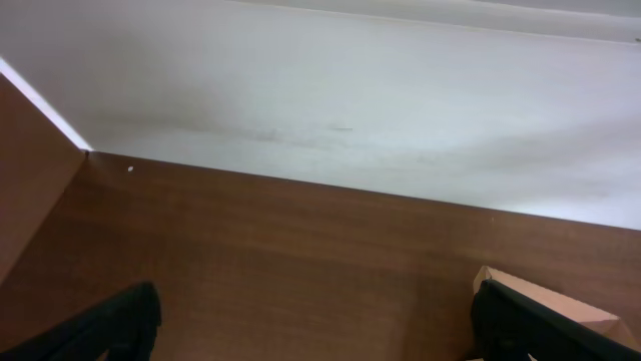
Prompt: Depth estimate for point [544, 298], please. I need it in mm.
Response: Looks like 494 mm.

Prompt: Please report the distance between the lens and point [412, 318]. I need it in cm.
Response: 52.3 cm, roughly.

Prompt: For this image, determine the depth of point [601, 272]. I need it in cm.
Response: It's 57.4 cm away.

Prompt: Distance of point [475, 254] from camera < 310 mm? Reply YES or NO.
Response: NO

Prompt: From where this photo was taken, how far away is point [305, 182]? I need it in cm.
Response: It's 65.5 cm away.

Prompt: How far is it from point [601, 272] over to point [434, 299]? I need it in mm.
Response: ~315 mm

